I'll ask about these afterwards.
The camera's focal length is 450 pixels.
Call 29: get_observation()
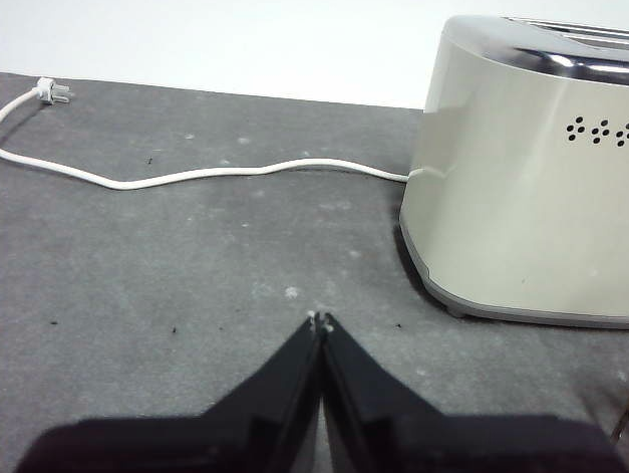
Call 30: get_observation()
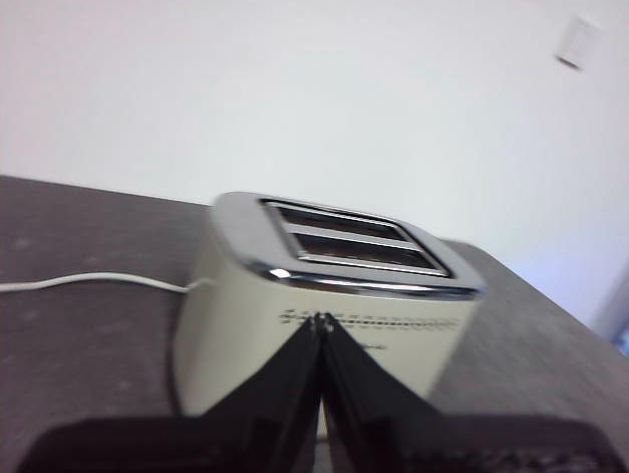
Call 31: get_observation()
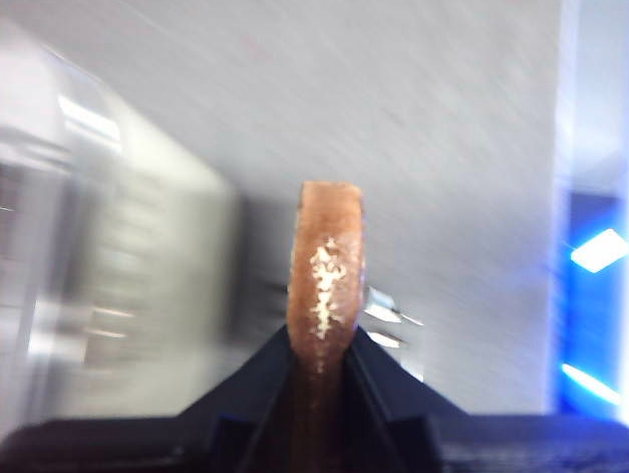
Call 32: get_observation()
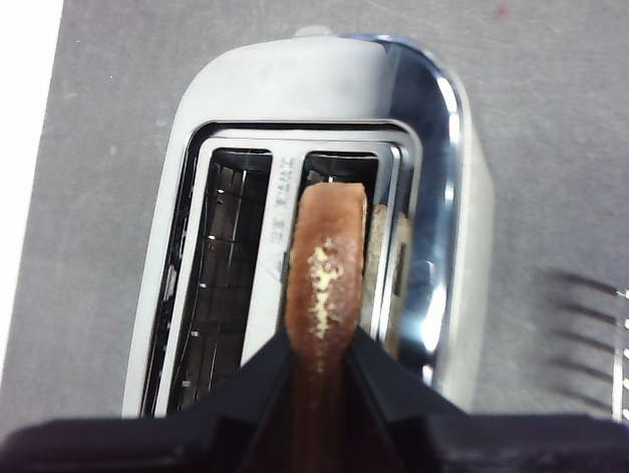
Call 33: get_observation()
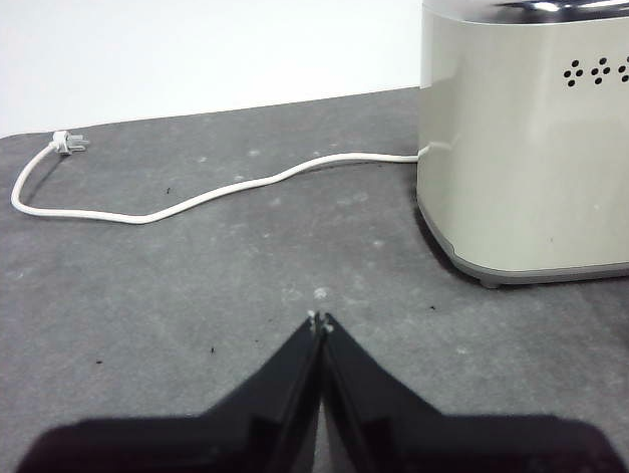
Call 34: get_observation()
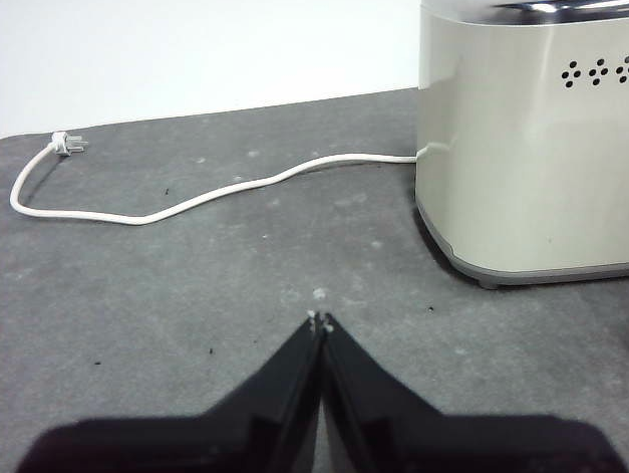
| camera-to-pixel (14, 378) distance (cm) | 29.2 |
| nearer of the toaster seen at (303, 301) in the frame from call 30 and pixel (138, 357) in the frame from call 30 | toaster seen at (303, 301) in the frame from call 30 |
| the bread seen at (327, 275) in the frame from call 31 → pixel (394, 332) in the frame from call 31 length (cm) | 26.2 |
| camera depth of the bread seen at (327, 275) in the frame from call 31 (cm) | 10.3 |
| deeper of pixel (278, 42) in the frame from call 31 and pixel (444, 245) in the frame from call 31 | pixel (278, 42) in the frame from call 31 |
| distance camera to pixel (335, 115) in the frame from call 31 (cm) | 38.7 |
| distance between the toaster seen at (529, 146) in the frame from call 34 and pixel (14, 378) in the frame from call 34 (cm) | 33.9 |
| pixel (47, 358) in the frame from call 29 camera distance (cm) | 26.2 |
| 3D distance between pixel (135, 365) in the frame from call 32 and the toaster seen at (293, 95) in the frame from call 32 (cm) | 15.8 |
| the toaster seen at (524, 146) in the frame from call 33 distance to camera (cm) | 24.6 |
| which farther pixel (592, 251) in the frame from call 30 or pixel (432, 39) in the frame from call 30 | pixel (592, 251) in the frame from call 30 |
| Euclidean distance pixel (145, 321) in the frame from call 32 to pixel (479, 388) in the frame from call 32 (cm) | 23.8 |
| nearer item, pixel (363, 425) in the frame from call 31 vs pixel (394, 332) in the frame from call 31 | pixel (363, 425) in the frame from call 31 |
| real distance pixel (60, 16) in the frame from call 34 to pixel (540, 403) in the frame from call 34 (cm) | 73.4 |
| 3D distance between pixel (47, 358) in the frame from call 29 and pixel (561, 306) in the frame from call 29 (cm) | 31.6 |
